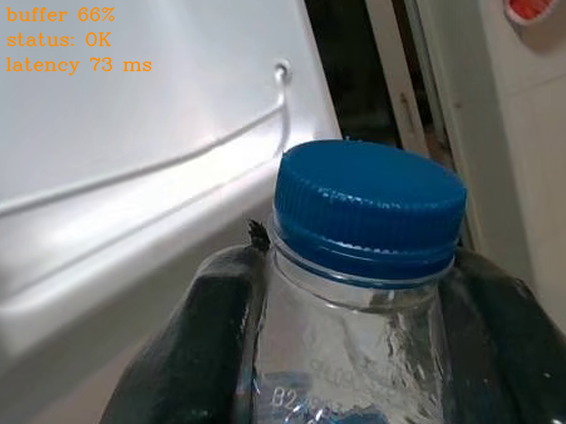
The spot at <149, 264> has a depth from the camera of 7.3 in.
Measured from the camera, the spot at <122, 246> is 7.2 in away.
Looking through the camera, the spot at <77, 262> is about 6.9 in away.
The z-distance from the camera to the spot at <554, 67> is 30.9 in.
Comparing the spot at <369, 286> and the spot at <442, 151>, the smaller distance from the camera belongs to the spot at <369, 286>.
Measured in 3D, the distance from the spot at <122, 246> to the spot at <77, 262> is 0.6 in.
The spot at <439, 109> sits 34.9 in from the camera.
